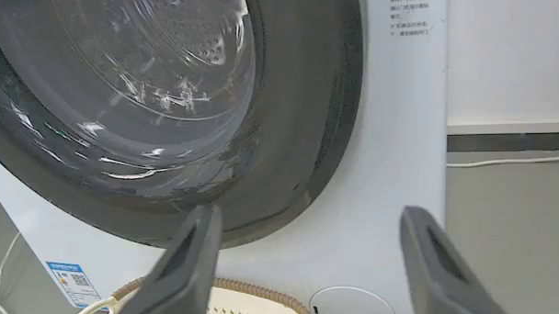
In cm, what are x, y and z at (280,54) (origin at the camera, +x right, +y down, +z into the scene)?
(0.1, -8.3, 37.4)

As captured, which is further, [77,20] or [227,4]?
[77,20]

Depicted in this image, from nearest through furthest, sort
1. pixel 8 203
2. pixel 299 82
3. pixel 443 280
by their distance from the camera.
1. pixel 443 280
2. pixel 299 82
3. pixel 8 203

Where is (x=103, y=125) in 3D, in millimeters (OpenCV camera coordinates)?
(-212, -38, 555)

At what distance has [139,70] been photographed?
1.685 feet

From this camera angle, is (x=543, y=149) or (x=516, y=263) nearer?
(x=516, y=263)

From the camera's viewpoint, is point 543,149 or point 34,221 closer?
point 34,221

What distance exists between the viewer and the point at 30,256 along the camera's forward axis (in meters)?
0.992

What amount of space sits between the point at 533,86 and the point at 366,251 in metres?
0.602

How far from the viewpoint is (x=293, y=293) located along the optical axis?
1.919 ft

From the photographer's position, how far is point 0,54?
509 mm

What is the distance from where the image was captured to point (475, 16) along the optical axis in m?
0.848

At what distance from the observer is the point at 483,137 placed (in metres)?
0.956

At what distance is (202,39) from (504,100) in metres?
0.697

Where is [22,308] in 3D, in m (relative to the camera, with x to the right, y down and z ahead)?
(-0.492, 0.290, 0.850)

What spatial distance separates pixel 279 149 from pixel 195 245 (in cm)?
32.3

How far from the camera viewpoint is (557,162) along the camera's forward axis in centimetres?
89.7

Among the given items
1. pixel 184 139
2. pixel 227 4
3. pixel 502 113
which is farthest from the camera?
pixel 502 113

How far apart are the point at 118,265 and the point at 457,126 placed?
0.727 meters

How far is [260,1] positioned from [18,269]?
0.888m

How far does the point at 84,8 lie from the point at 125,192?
0.661ft

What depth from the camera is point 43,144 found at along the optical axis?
53.5 centimetres

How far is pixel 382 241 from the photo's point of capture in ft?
1.616
